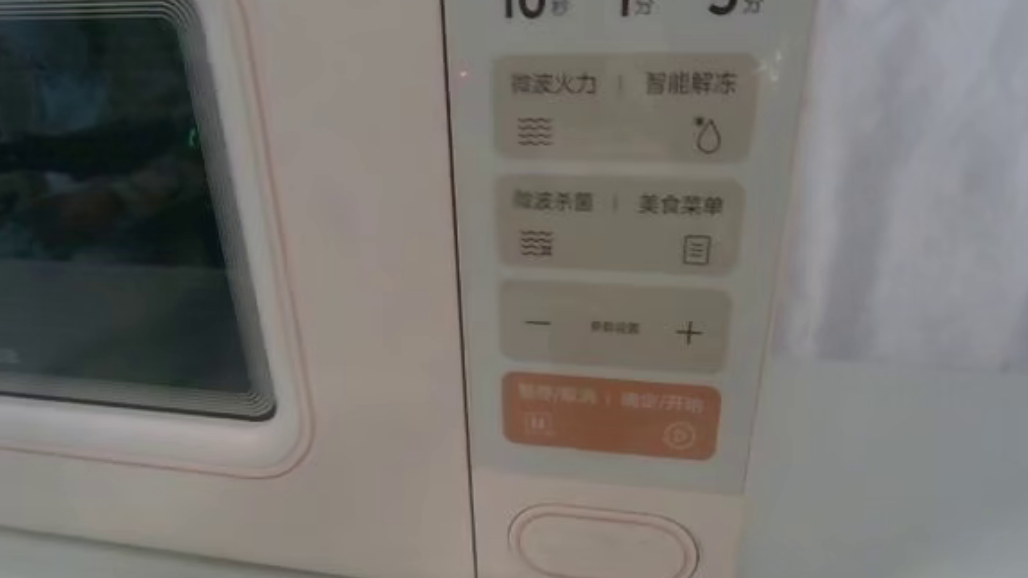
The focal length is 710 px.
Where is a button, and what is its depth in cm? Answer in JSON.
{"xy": [555, 324], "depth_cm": 18.5}
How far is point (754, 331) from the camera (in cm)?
17.5
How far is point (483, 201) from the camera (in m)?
0.174
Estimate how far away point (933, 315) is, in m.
0.480
